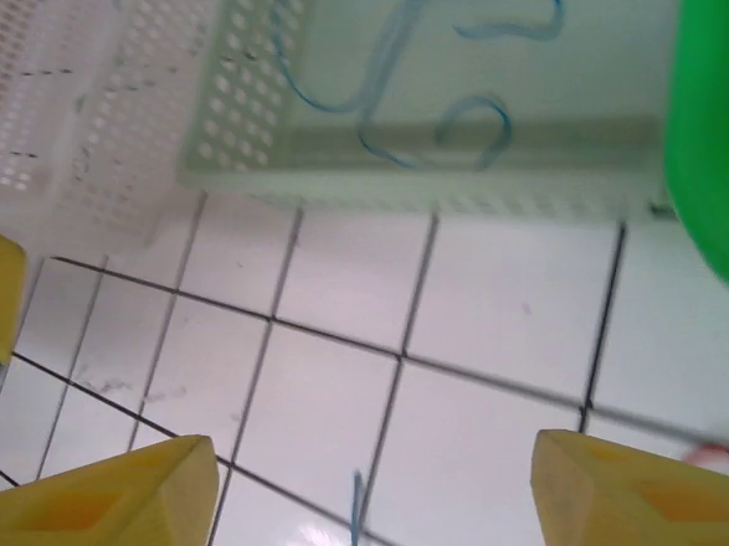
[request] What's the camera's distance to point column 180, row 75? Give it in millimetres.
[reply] 376 mm
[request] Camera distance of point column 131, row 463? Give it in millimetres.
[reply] 77 mm
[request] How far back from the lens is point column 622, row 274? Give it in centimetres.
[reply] 23.9 cm
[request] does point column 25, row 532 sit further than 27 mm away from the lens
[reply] yes
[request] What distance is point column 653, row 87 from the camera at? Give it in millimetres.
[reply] 247 mm
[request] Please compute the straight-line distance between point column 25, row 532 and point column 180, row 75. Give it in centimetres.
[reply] 37.9 cm
